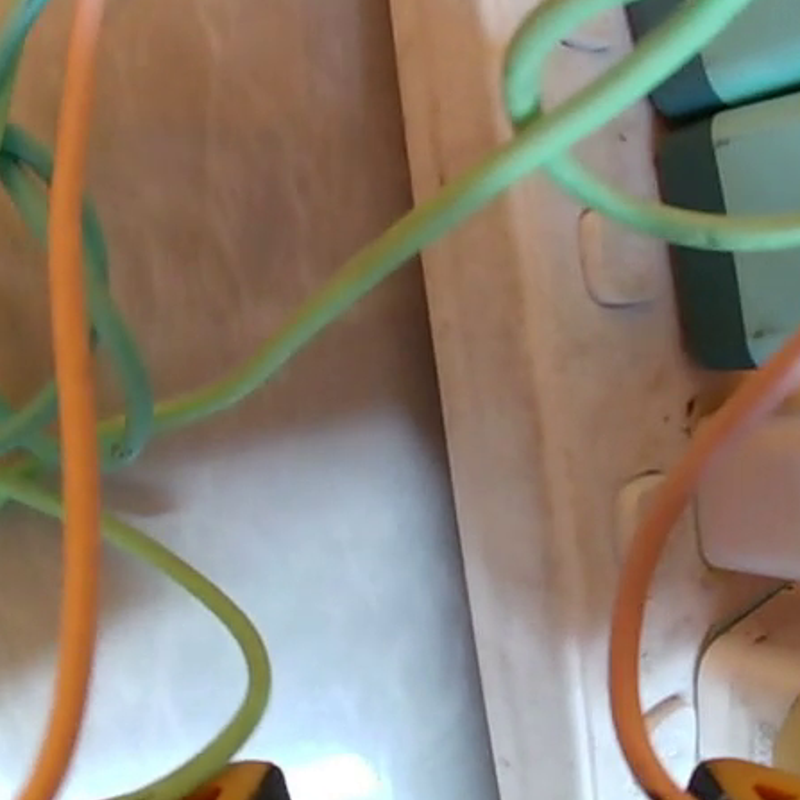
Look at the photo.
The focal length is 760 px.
1. Which way would a fan aimed from the plug at (784, 156) at the white plastic power strip at (570, 387) push the air, right or left as seen by the camera?
left
2. Looking through the back of a transparency of this image, is the white plastic power strip at (570, 387) on the left or right of the plug at (784, 156)?
right
